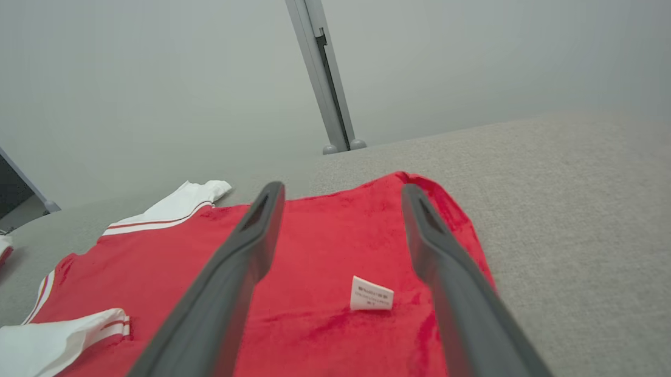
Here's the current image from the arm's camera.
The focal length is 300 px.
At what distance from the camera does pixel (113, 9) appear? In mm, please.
601 mm

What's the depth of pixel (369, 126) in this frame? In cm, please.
69.1 cm

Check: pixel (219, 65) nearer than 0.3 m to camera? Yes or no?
no

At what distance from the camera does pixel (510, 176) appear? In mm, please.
280 mm

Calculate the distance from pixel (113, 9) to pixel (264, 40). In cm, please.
32.4 cm

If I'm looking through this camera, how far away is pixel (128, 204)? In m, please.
0.477 m

